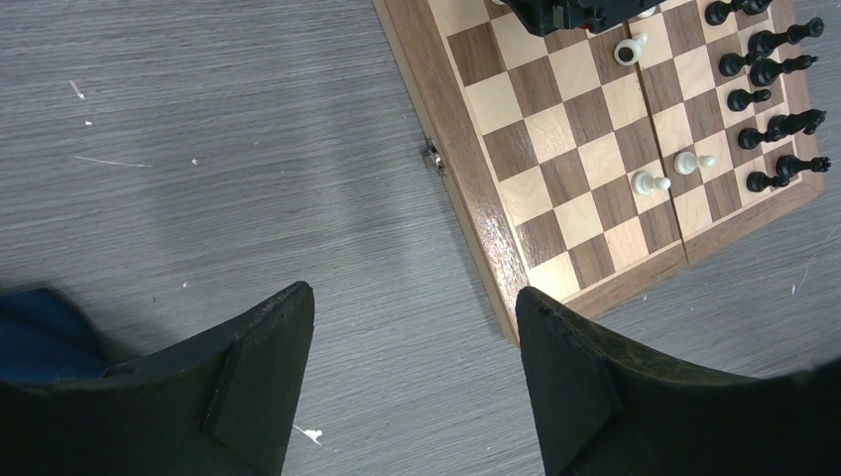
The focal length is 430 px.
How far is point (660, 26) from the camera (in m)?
0.284
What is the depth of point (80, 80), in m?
0.229
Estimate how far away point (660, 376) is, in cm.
6.9
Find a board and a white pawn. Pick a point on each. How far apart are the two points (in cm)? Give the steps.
Board: pixel (544, 118), depth ~ 27.2 cm
White pawn: pixel (647, 182), depth ~ 28.7 cm
Gap in the image plane ~ 8.3 cm
Depth gap = 28.7 - 27.2 = 1.5 cm
Straight-line distance = sqrt(gap in the image plane**2 + depth gap**2) = sqrt(8.3**2 + 1.5**2) = 8.4 cm
